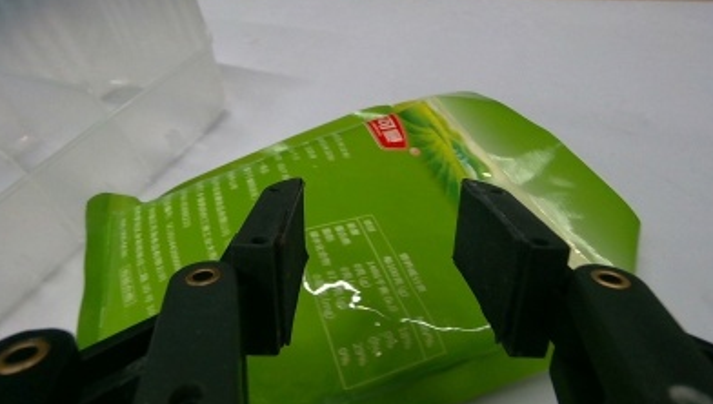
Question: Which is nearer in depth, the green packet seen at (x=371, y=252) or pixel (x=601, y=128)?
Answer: the green packet seen at (x=371, y=252)

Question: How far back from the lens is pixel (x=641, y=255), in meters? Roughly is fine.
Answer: 0.17 meters

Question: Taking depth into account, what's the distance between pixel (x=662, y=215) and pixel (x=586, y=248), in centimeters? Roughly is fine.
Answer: 6 centimeters

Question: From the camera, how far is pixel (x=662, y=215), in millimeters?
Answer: 182 millimeters

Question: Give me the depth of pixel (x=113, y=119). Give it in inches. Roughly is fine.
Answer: 8 inches

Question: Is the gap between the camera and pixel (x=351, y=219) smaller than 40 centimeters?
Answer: yes

